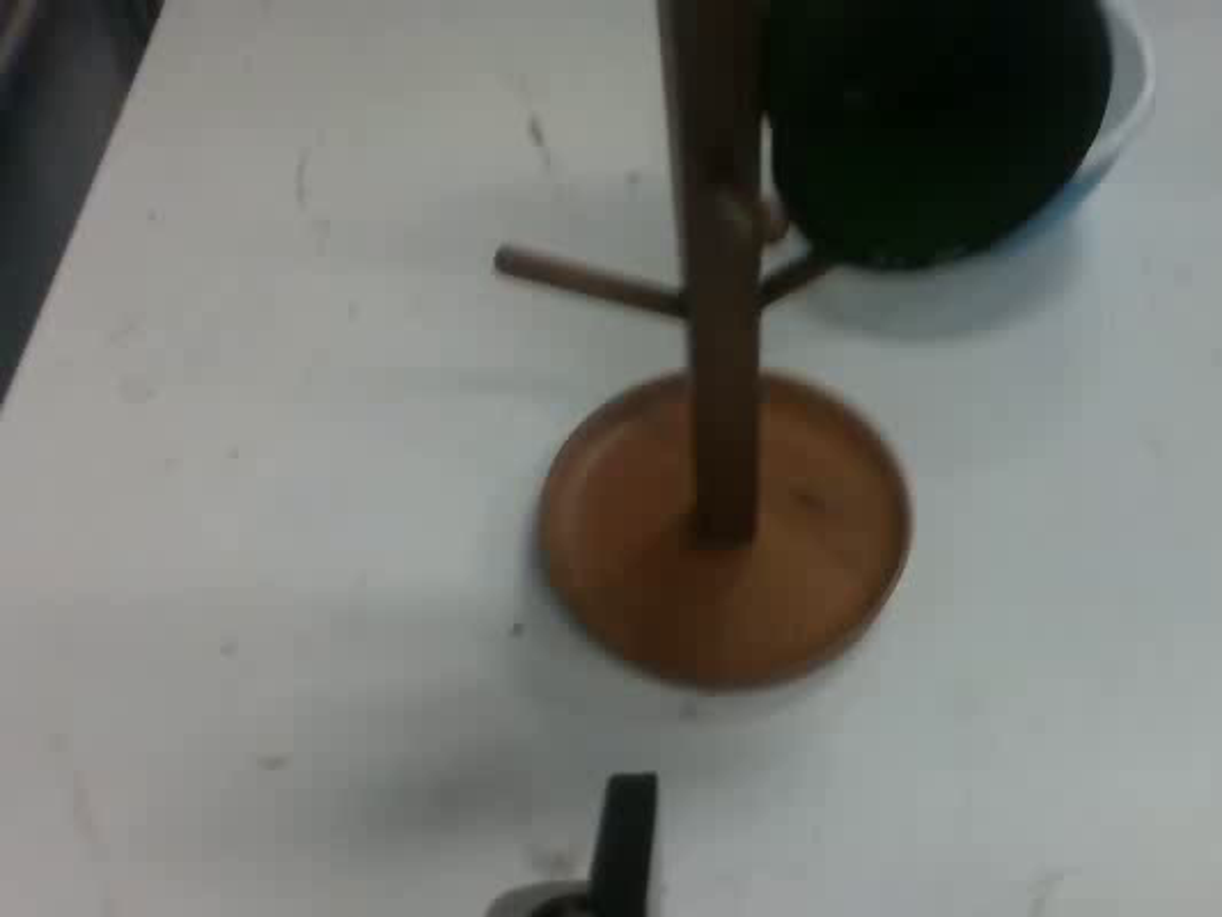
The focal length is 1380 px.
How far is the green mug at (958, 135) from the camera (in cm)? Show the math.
Real size ≈ 8.7 cm
Opposite edges: (773, 135), (1099, 135)
Size in the image = 1099 - 773 = 326 px
Distance from the camera = focal length * real size / size in the image = 1380 * 8.7 / 326 = 36.8 cm
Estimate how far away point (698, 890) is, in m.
0.485
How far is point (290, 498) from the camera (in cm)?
57.9
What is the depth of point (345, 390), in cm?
61.0
